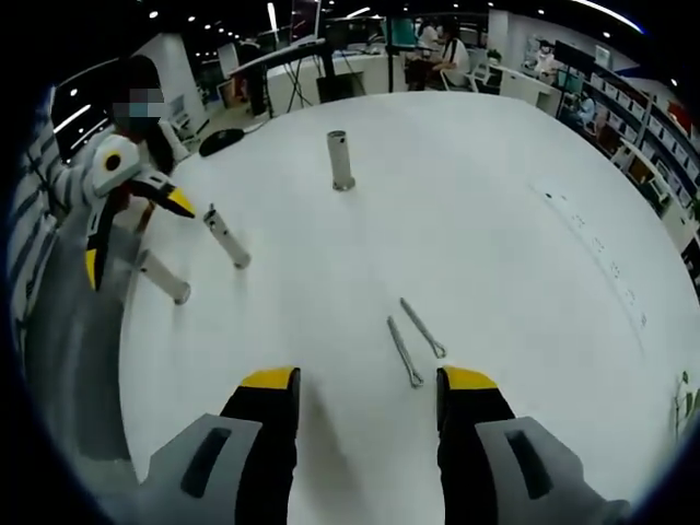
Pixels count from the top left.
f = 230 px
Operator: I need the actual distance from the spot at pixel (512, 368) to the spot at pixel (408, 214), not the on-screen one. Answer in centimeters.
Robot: 16.1 centimetres
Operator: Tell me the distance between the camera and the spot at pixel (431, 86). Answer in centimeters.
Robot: 160.5 centimetres
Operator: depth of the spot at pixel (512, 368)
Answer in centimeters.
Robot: 12.7 centimetres
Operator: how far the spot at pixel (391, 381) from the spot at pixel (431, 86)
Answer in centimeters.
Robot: 237.5 centimetres
